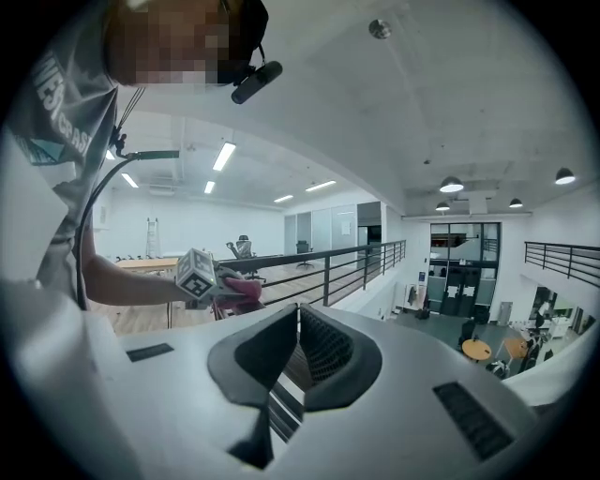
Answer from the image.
### Which is the far one, the spot @ x=243, y=291 or point x=201, y=285?
The spot @ x=243, y=291

### Checking: how far is point x=232, y=275 from my camera right now?
37.9 cm

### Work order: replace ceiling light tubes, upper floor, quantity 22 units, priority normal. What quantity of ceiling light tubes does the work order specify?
22 units.

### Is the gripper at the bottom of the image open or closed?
It appears closed.

### Estimate how far point x=201, y=287 lies from point x=191, y=276 in the physical scene.
3.3 cm

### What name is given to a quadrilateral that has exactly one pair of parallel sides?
Such a quadrilateral is called a trapezoid, or a trapezium in British usage.

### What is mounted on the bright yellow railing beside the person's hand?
The railing is black, not yellow.

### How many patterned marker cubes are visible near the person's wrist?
One cube.

